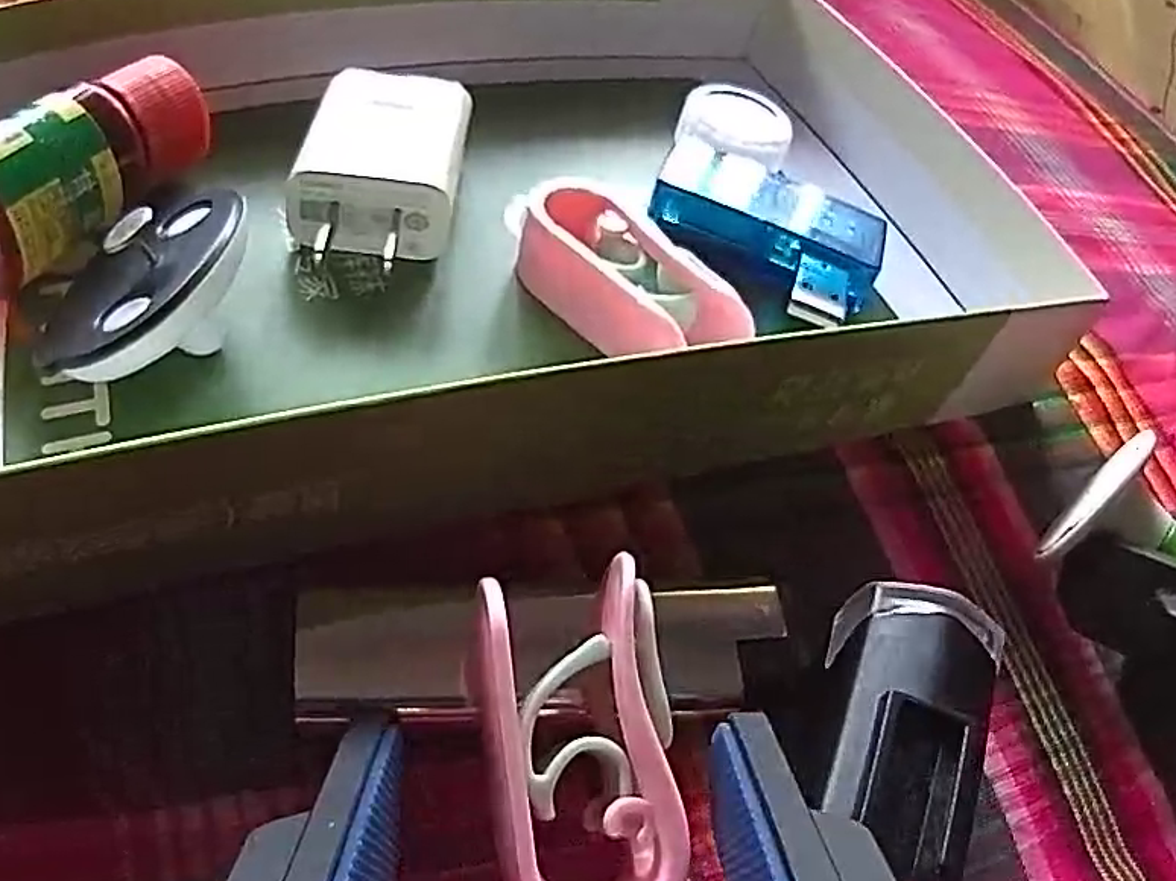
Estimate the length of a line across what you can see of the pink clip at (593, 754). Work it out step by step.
Actual span ~ 2.1 cm
Opposite edges: (490, 771), (667, 743)
Span in pixels = sqrt((667 - 490)**2 + (771 - 743)**2) = 179 px
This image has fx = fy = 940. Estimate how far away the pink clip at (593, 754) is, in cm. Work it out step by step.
Distance = focal length * actual span / span in pixels = 940 * 2.1 / 179 = 11.0 cm
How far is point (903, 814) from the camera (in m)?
0.111
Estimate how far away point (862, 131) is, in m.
0.229
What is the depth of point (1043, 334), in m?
0.171
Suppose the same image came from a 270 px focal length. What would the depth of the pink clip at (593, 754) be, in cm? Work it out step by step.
Distance = focal length * actual span / span in pixels = 270 * 2.1 / 179 = 3.2 cm
